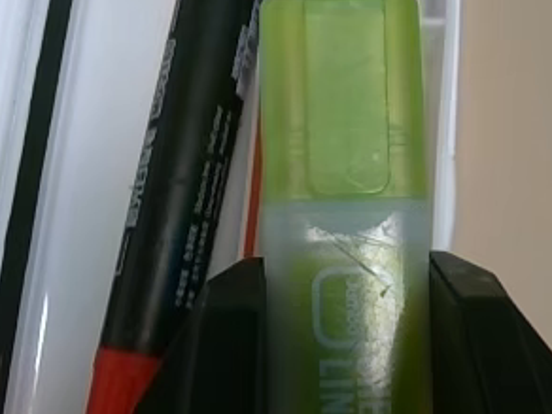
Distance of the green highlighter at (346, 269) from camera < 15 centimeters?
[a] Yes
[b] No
[a]
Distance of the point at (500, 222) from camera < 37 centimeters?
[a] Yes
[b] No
[a]
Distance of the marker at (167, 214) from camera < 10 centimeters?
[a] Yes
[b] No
[b]
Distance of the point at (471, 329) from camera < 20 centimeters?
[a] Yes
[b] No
[a]
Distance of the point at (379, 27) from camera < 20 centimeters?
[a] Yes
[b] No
[a]
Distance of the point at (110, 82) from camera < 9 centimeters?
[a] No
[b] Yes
[a]
